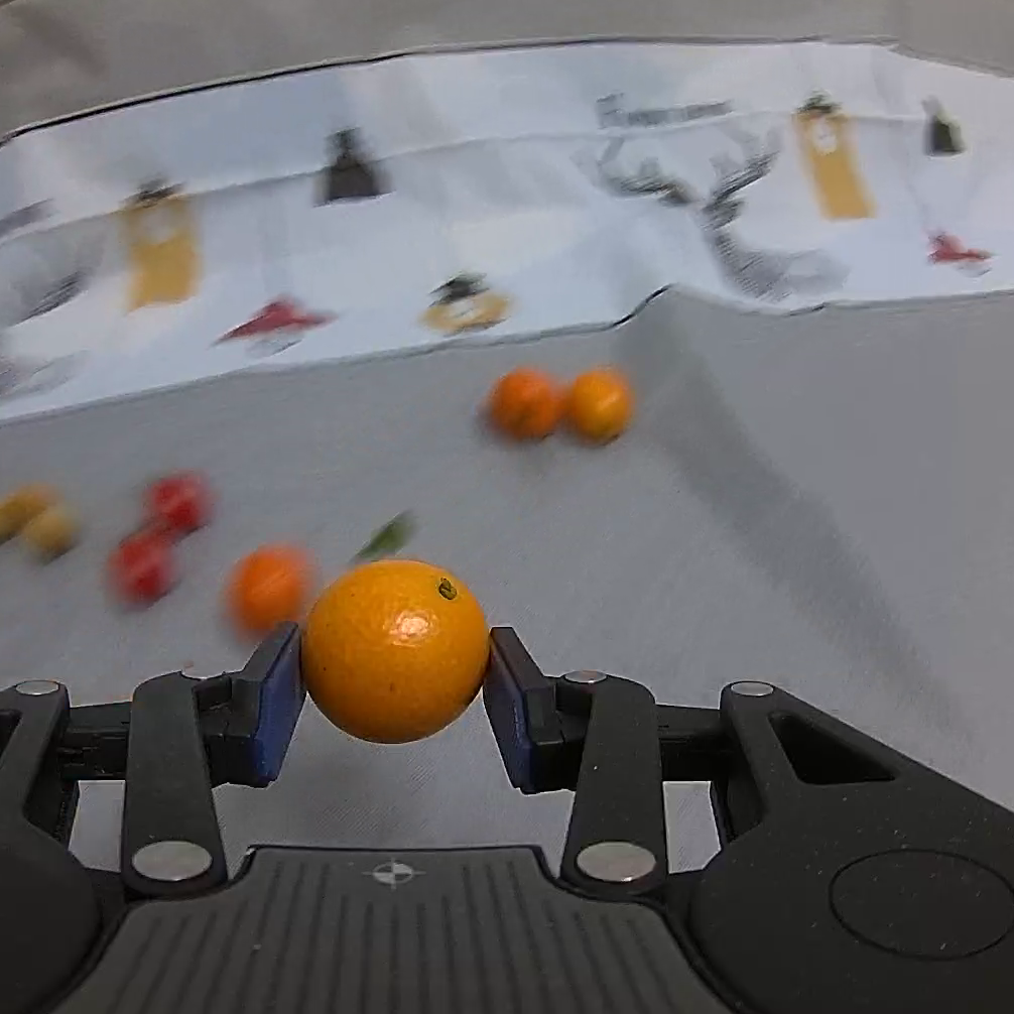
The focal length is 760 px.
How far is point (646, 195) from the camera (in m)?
0.583
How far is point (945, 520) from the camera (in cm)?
30.7
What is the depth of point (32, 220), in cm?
57.4
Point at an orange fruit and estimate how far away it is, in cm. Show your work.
Location: (394, 643)
Opposite edges: (302, 651), (488, 651)
Size in the image = 488 - 302 = 186 px
Physical size ~ 3.3 cm
Depth = focal length * physical size / size in the image = 760 * 3.3 / 186 = 13.5 cm
